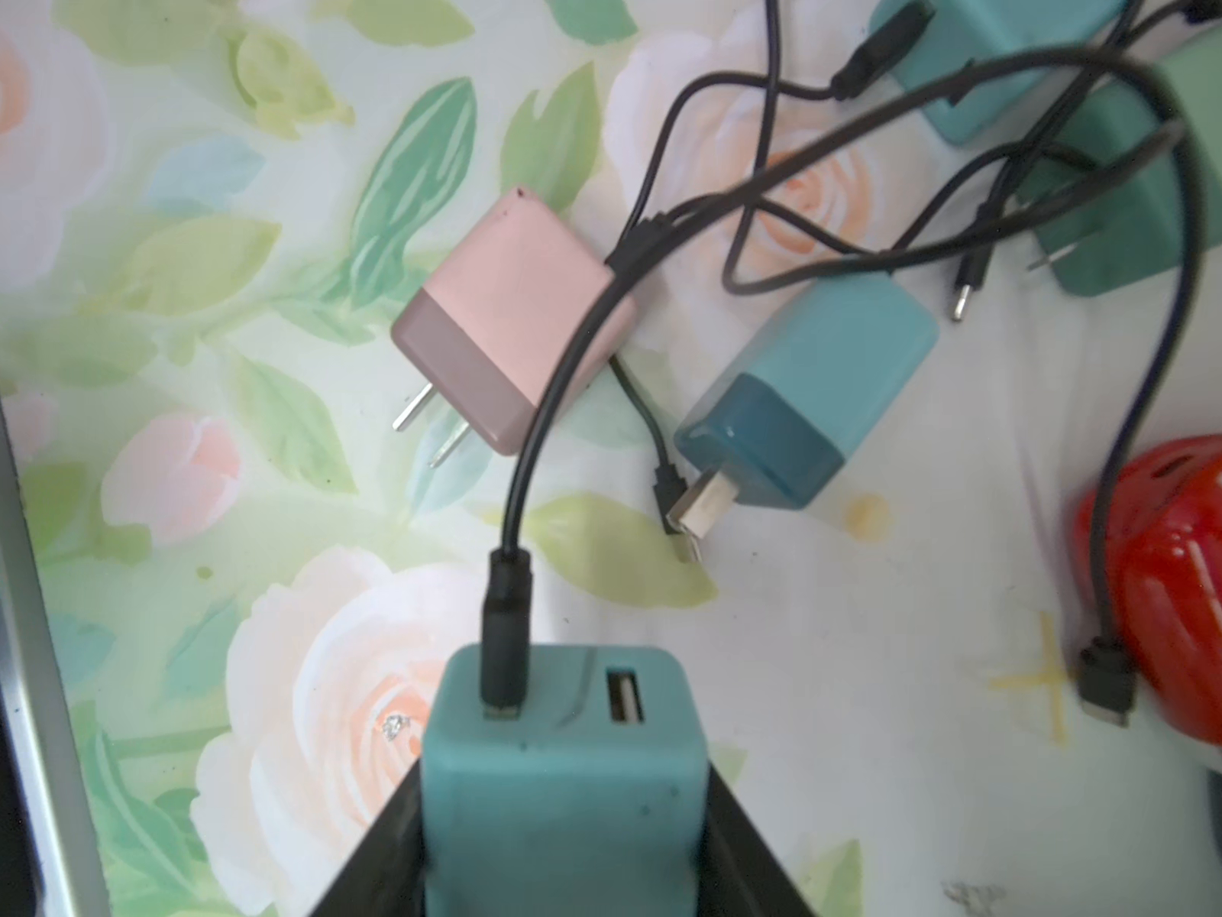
**Figure out the length of the connector. [m]**
0.022 meters

**What's the distance from my viewpoint to the two-tone blue charger at (803, 393)? [m]**
0.096 meters

